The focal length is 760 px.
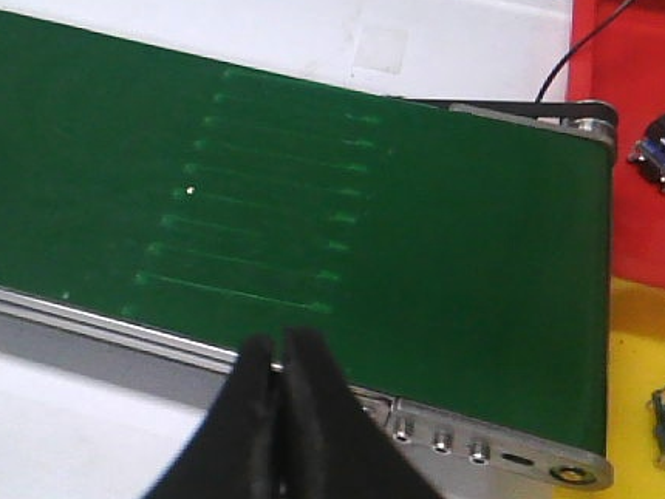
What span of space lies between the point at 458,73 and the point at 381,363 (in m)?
0.243

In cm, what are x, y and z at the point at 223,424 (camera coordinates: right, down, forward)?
(-1.2, 2.0, 8.8)

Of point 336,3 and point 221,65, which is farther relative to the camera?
point 336,3

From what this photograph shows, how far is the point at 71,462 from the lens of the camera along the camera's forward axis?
332 mm

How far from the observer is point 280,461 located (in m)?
0.096

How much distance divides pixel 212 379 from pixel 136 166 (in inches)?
4.10

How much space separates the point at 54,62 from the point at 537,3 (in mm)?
321

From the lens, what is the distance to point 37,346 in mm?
356

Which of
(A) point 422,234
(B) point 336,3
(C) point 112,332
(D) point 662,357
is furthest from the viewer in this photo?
(B) point 336,3

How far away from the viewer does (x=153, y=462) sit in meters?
0.336

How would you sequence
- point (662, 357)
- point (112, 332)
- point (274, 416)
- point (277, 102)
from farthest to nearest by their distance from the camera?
1. point (662, 357)
2. point (277, 102)
3. point (112, 332)
4. point (274, 416)

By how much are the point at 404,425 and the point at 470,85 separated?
0.250 m

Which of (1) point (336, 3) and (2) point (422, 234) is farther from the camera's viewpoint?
(1) point (336, 3)

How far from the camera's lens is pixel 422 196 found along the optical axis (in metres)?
0.335

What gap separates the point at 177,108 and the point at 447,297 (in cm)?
15.0

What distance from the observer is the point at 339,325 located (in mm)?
300

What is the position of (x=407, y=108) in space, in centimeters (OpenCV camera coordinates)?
(3.5, -6.7, 35.9)

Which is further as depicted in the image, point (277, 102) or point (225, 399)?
point (277, 102)

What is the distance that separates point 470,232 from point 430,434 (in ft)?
0.284

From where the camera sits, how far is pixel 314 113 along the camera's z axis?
0.354 metres

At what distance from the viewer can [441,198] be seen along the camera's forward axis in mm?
336

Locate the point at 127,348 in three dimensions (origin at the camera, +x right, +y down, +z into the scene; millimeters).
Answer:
(-81, 39, 302)

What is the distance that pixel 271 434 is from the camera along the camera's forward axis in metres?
0.088
